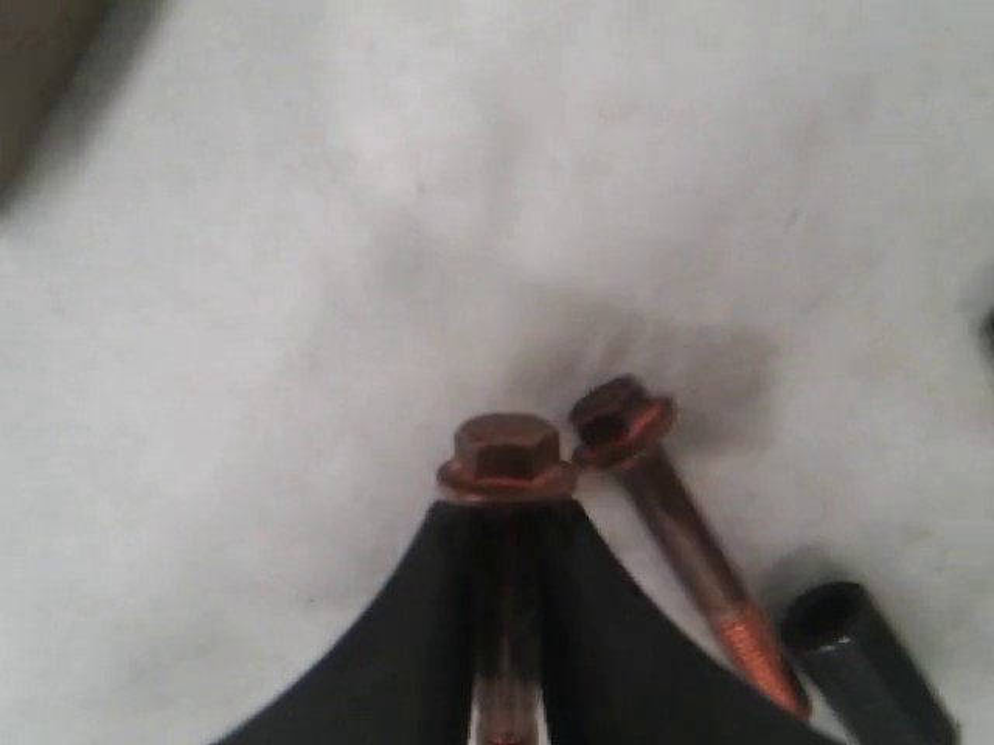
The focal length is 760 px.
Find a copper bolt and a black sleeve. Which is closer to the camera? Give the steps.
Copper bolt: pixel (500, 457), depth ≈ 10.6 cm
Black sleeve: pixel (865, 669), depth ≈ 13.4 cm
Compare the depths: 10.6 < 13.4
Closer: copper bolt
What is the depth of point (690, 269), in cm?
13.1
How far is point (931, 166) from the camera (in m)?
0.13
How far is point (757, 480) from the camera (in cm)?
13.6
